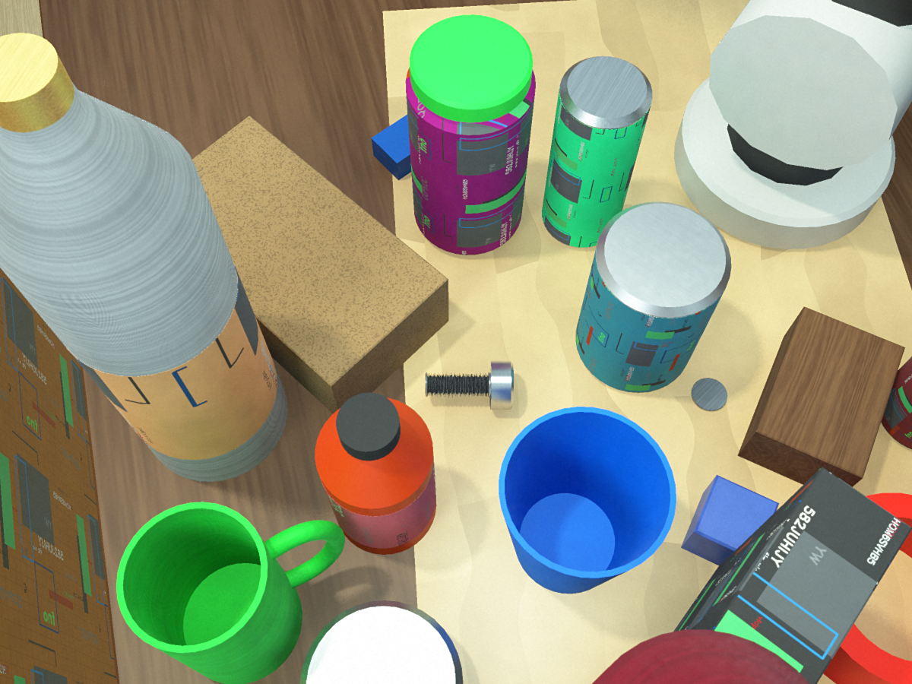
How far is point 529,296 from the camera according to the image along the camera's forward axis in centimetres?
64.1

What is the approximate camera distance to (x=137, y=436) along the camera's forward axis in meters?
0.60

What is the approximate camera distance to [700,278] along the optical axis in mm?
521

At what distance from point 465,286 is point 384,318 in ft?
0.30

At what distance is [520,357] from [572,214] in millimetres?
98

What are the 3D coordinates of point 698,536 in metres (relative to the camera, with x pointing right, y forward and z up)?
(0.135, 0.536, -0.108)

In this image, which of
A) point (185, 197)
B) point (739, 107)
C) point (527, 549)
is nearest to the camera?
point (185, 197)

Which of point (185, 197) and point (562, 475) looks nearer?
point (185, 197)

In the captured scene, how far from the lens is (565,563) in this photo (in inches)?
22.00

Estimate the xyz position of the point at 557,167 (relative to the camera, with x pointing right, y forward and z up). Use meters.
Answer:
(0.062, 0.595, 0.107)

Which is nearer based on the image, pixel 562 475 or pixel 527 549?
pixel 527 549

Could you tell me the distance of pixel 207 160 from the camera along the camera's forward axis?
621mm

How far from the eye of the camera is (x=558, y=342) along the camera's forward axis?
62.6cm

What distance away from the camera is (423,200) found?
24.21 inches

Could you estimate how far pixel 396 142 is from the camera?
26.47 inches

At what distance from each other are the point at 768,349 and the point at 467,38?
27.5 cm

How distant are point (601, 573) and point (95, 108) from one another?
0.30 m
